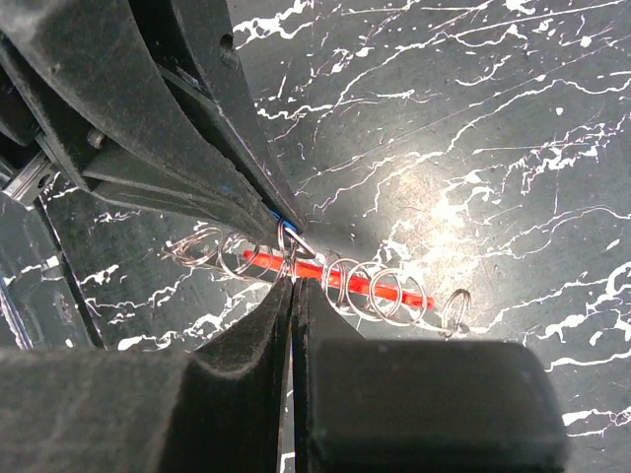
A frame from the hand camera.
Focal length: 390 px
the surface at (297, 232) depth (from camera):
16.1 cm
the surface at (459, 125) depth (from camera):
28.4 cm
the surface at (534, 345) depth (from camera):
28.8 cm
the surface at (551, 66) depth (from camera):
27.1 cm
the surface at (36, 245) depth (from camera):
34.9 cm
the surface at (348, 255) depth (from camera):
30.4 cm
